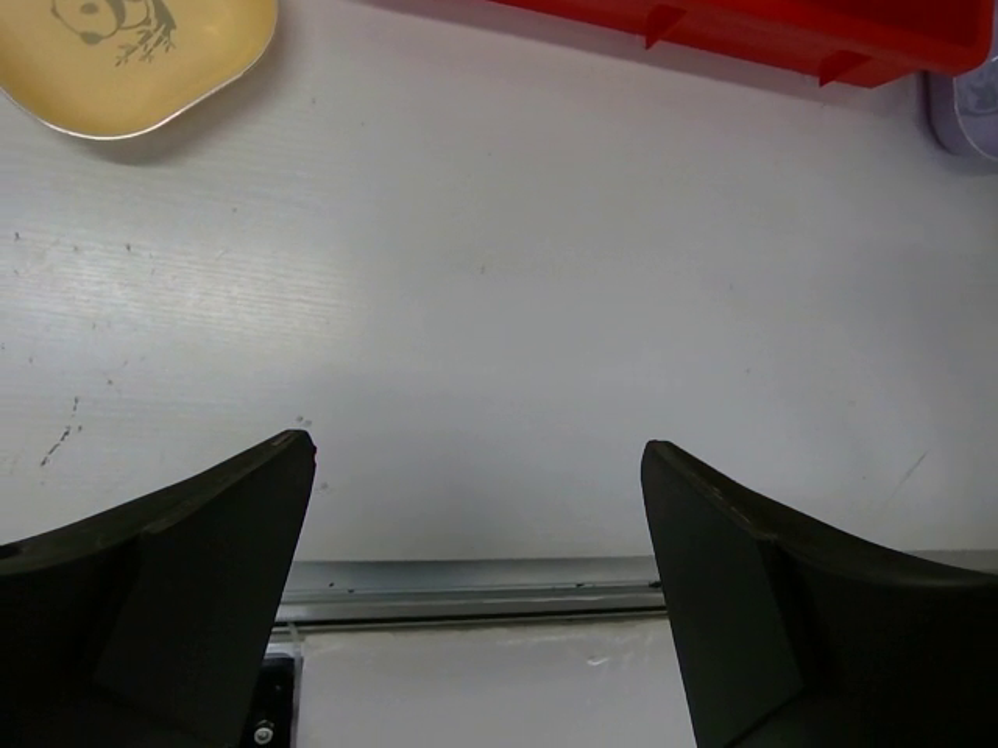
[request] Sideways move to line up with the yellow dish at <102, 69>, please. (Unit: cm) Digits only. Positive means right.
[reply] -20.6
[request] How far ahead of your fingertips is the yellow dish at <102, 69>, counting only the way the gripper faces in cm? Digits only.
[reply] 24.6
